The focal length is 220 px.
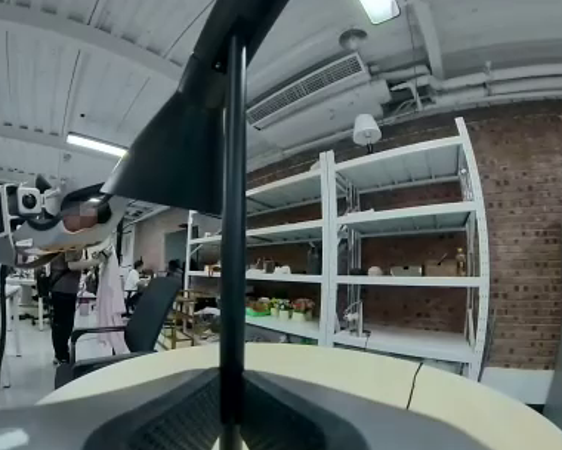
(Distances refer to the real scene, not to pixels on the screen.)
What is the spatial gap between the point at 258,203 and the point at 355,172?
3.841 ft

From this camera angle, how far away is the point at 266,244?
9.016 ft

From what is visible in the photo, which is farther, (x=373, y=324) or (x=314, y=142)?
(x=314, y=142)

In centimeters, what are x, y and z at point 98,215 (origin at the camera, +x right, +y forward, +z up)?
(-19.3, 19.3, 1.8)

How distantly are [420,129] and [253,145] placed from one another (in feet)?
6.59

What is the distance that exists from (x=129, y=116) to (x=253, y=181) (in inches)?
71.31

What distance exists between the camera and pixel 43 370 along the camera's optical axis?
3.802 ft

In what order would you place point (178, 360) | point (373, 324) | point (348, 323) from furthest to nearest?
1. point (373, 324)
2. point (348, 323)
3. point (178, 360)

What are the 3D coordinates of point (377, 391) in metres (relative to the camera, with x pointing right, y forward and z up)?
(0.247, 0.435, -0.376)

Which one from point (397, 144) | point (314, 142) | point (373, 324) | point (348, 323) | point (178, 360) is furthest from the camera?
point (314, 142)

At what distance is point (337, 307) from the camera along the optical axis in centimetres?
200.5

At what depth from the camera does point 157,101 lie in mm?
2103

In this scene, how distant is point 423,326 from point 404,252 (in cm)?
61.3

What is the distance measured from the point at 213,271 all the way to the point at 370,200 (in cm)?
178.7

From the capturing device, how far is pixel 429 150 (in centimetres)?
132.3

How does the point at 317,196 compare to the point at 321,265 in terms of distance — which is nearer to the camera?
the point at 321,265

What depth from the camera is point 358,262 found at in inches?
77.43

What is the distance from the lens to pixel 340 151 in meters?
2.41

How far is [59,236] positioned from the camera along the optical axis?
0.500 feet

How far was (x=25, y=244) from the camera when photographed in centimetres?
13.5

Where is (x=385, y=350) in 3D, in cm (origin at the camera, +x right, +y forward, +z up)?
(66.4, 121.1, -72.5)

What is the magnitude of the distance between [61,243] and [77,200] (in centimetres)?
7.9
